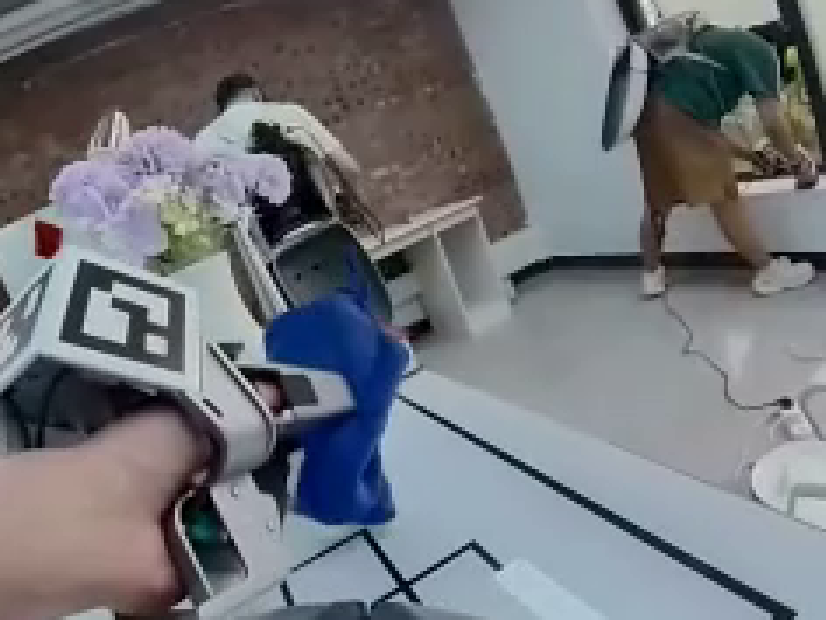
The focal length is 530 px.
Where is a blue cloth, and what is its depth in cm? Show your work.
Pixel: (327, 338)
Edge pixels: (339, 295), (339, 523)
Size in pixels = 523 - 295 = 228 px
Real size ≈ 14.9 cm
Distance from the camera = focal length · real size / size in pixels = 530 · 14.9 / 228 = 34.6 cm
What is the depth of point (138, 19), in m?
2.62
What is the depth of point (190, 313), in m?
0.23
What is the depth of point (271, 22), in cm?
288.8
